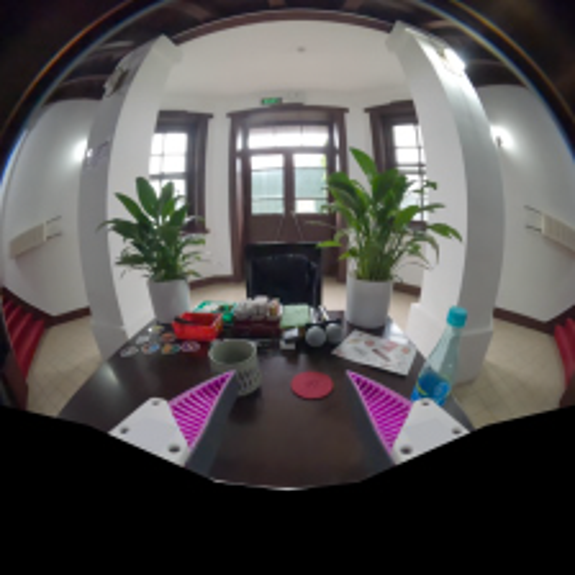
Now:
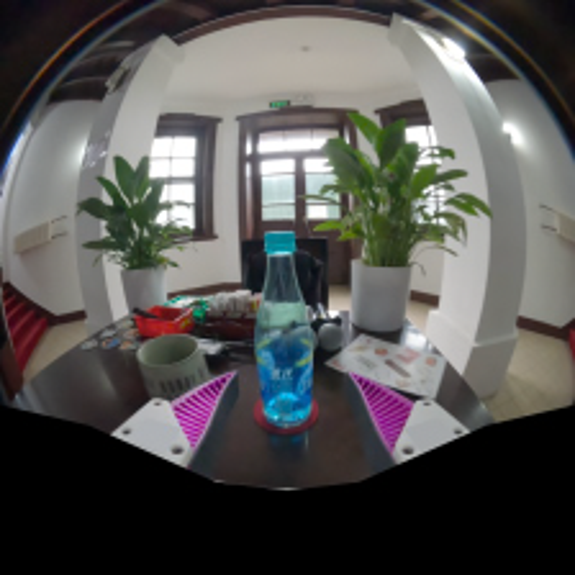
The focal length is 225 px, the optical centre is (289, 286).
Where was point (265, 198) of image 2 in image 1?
[255, 193]
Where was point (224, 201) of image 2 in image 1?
[215, 196]
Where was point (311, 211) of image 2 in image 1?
[300, 206]
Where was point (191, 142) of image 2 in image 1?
[182, 138]
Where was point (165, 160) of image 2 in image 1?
[157, 157]
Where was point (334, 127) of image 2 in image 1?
[324, 123]
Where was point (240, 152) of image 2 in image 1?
[231, 148]
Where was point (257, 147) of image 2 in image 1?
[248, 142]
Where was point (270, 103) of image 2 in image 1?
[262, 100]
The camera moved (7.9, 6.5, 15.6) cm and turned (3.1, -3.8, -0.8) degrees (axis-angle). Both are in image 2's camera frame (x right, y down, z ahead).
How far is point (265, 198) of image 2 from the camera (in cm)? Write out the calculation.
Same point in image 1: (255, 193)
Lens distortion: too large to triangulate
Depth ≈ 356.9 cm
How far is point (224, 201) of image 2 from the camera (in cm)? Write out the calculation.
Same point in image 1: (215, 196)
Lens distortion: too large to triangulate
Depth ≈ 330.3 cm
